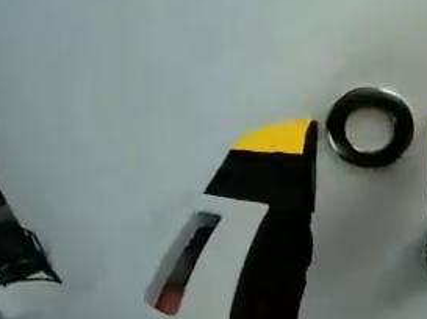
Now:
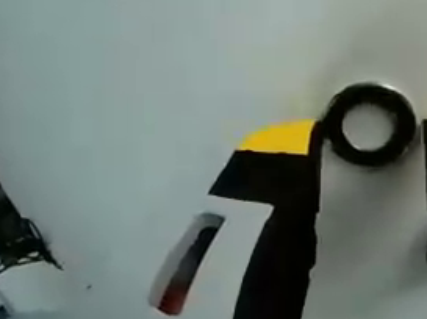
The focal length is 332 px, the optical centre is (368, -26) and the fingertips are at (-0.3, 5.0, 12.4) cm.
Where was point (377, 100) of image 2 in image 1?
[378, 104]
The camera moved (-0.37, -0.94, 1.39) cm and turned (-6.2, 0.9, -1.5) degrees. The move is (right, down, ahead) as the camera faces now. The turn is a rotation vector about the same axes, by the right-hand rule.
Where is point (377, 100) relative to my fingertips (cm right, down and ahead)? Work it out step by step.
Match in image 1: (378, 104)
Lens distortion: small
With the camera's turn undone = (378, 104) rotated by (6.2, -0.9, 1.5) degrees = (370, 64)
Disparity in y = 64 − 100 = -36 px
Pixels from centre = 64 − (-26) = 90 px
Depth = (focal length × move down − pixels from centre × move ahead) ÷ disparity = (332 × (-0.94) − 90 × 1.39) ÷ (-36) = (-312.08 − 125.1) ÷ (-36) = -437.18 ÷ (-36) = 12.1 cm
Right of the camera ≈ 0.4 cm
Down from the camera ≈ 4.8 cm
From the fingertips = (right, down, depth) − fingertips = (0.4, 4.8, 12.1) − (-0.3, 5.0, 12.4) = (0.7, -0.2, -0.3) cm
Between the fingers? yes
